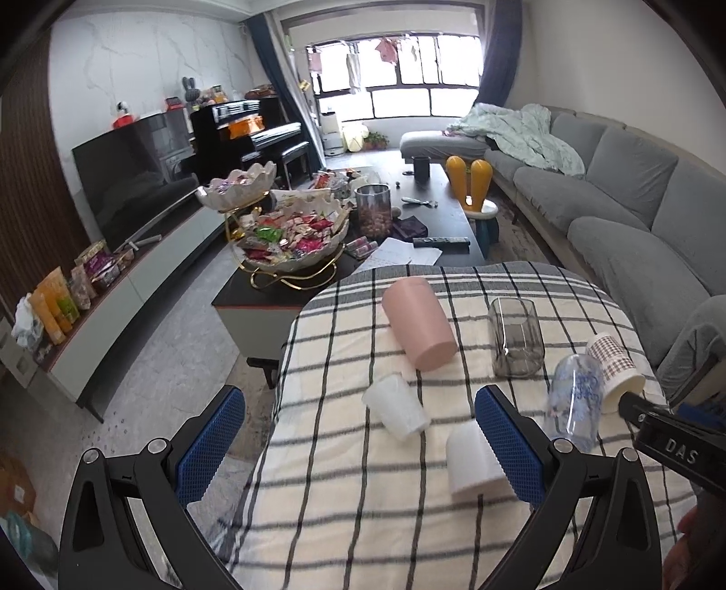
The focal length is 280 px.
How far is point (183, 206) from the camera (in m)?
1.643
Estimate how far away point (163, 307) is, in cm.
136.9
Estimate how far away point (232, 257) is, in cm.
173.6
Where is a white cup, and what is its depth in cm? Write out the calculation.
Location: (389, 398)
Endpoints: (380, 419), (414, 393)
Size in pixels = sqrt((414 - 380)**2 + (419 - 393)**2) = 43 px
Actual size ~ 4.3 cm
Depth = focal length * actual size / size in pixels = 280 * 4.3 / 43 = 28.0 cm
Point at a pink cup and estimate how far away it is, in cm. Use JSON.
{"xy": [419, 324], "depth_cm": 31.9}
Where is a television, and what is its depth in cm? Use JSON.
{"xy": [152, 150], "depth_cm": 129.8}
